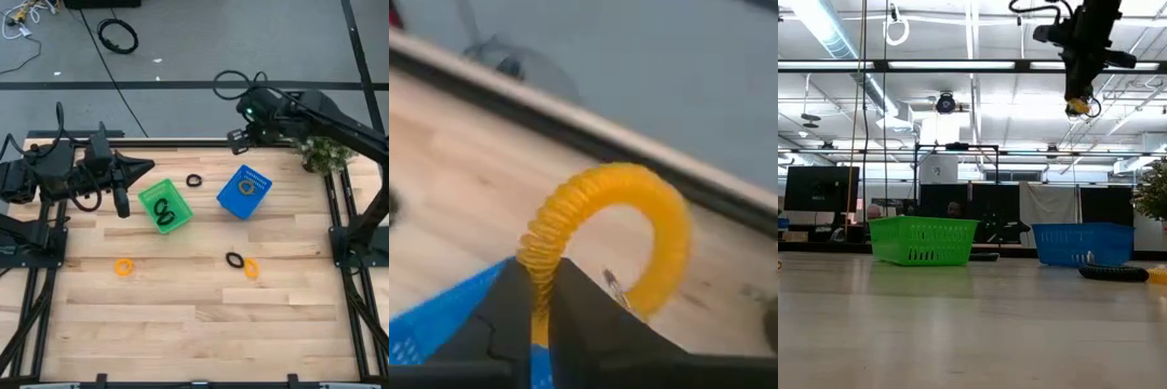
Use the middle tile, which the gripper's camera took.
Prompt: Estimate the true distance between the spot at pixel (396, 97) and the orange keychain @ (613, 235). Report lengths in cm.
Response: Best guess: 25.4 centimetres.

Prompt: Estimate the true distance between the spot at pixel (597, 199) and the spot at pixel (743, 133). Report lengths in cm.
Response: Best guess: 142.7 centimetres.

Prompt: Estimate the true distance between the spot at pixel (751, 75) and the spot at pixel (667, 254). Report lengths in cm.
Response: Best guess: 149.7 centimetres.

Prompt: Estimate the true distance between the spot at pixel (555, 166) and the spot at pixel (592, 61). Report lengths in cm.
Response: Best guess: 104.9 centimetres.

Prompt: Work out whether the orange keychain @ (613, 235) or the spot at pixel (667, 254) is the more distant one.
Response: The orange keychain @ (613, 235) is the more distant one.

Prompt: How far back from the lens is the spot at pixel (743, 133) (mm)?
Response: It's about 1438 millimetres away.

